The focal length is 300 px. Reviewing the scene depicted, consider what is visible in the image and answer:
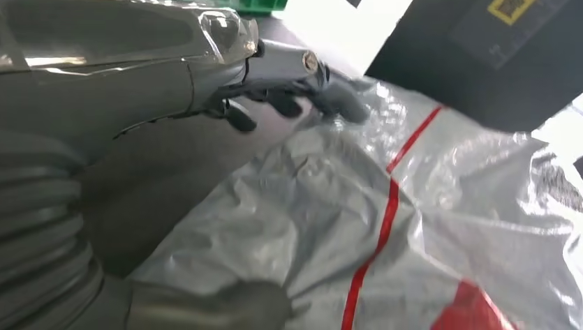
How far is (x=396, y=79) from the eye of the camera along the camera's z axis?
11.23 inches

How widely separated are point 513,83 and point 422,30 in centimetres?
8.3

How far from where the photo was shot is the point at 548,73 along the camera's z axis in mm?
208

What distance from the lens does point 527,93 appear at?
0.219 m

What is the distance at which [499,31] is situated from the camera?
0.219 metres

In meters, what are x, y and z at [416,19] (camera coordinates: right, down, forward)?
(0.107, -0.125, 0.257)

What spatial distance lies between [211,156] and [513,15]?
0.230m

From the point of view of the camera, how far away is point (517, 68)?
0.719 ft

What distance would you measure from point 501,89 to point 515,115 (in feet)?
0.074

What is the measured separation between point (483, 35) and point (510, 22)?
17mm

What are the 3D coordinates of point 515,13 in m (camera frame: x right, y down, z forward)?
(0.158, -0.107, 0.210)

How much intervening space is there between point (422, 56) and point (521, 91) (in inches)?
3.18

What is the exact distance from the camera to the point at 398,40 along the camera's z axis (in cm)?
27.3

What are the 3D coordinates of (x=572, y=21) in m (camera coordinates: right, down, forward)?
(0.180, -0.092, 0.193)

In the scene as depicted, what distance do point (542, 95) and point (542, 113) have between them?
0.013 metres

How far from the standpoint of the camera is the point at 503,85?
228mm

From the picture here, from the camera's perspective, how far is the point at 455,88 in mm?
252

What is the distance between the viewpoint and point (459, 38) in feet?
0.785
